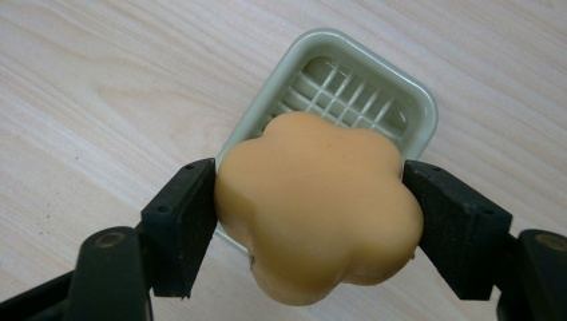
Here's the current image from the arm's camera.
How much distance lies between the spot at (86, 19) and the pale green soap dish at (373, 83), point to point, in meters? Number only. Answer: 0.187
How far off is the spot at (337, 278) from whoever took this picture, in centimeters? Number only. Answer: 7.2
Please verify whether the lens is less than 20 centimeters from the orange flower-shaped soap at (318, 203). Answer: yep
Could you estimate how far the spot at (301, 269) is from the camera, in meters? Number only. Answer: 0.069
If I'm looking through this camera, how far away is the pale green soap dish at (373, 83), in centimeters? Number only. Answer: 15.7
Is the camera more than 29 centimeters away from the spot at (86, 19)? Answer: nope
